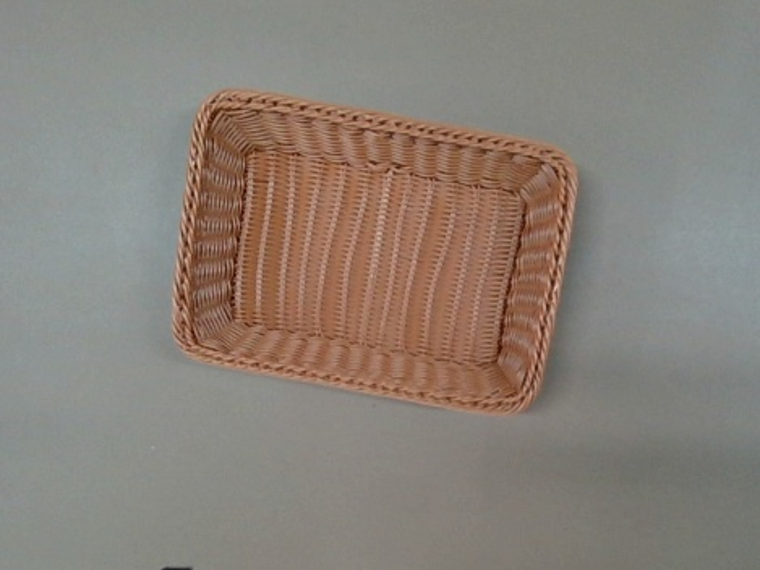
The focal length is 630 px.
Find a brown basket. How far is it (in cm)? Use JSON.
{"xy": [367, 251], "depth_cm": 62.2}
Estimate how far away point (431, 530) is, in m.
0.661
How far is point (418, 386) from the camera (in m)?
0.593
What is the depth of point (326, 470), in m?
0.655
